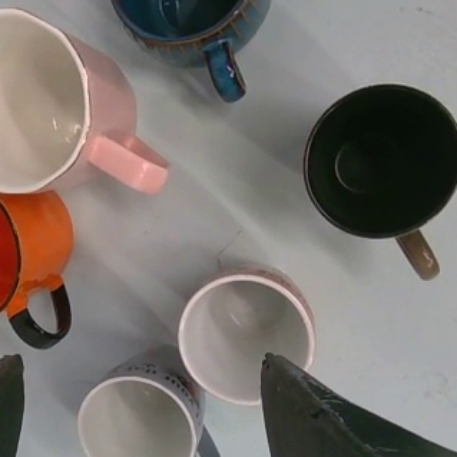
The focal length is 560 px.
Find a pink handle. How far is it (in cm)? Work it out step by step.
Location: (123, 156)
Endpoints: (95, 139), (165, 180)
Size in pixels = √((165 - 95)² + (180 - 139)²) = 81 px
Actual size ≈ 3.9 cm
Distance = focal length × actual size / size in pixels = 560 × 3.9 / 81 = 27.0 cm
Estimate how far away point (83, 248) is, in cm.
38.7
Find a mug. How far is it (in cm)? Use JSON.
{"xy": [35, 106], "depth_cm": 35.8}
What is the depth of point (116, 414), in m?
0.327
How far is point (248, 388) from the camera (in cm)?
29.5
